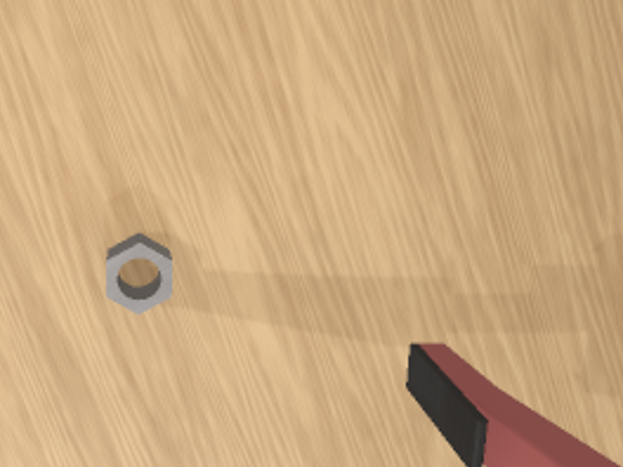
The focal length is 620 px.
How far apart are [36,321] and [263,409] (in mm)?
79

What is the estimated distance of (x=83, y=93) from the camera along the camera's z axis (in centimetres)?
16.7

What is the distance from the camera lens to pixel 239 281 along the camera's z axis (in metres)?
0.199

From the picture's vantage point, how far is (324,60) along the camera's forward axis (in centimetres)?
18.6

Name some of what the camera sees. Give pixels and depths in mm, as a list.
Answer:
- nut (140, 293): 185 mm

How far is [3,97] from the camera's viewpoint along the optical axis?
16.1 cm

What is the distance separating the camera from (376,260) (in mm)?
210

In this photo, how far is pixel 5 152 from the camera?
16.6 centimetres

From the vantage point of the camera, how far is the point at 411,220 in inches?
8.23

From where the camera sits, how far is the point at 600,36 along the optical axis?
0.684 ft

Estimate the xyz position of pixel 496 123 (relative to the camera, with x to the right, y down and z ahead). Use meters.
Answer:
(0.054, -0.035, 0.207)

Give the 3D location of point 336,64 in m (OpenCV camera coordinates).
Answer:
(0.007, -0.050, 0.187)
